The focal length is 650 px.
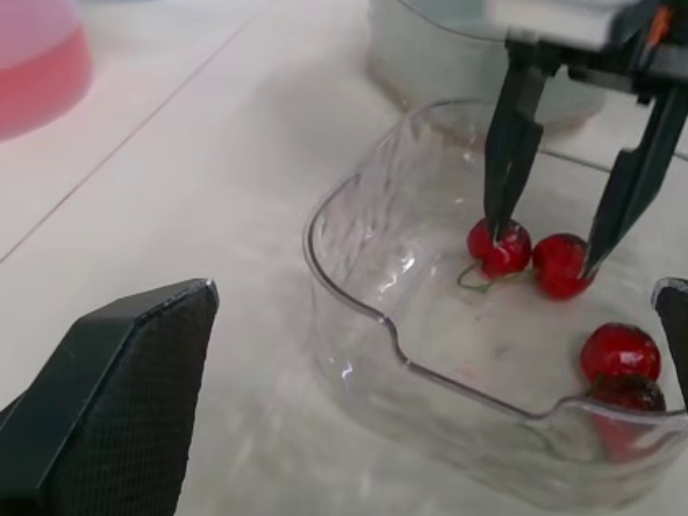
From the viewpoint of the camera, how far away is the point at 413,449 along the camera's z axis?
0.249m

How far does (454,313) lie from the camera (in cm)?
30.0

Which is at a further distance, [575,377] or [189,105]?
[189,105]

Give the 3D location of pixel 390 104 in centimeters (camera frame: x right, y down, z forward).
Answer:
(3.2, -10.6, 44.5)

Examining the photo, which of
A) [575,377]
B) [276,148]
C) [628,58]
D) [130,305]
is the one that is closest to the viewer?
[130,305]

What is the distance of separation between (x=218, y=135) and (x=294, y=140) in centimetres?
4.9

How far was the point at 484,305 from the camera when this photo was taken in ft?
0.998

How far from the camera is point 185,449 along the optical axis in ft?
0.280

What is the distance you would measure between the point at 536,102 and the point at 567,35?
103 mm

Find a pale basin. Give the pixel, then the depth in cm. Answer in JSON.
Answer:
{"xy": [426, 23], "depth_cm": 37.3}

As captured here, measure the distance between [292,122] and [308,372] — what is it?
206 millimetres

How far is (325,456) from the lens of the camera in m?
0.246

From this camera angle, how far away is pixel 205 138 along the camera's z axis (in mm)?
412

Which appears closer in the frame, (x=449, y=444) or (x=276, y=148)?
(x=449, y=444)

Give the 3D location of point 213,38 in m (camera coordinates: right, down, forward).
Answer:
(-0.104, -0.175, 0.519)

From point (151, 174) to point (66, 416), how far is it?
1.107ft

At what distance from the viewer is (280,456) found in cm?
24.6

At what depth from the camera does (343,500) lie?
0.233 metres
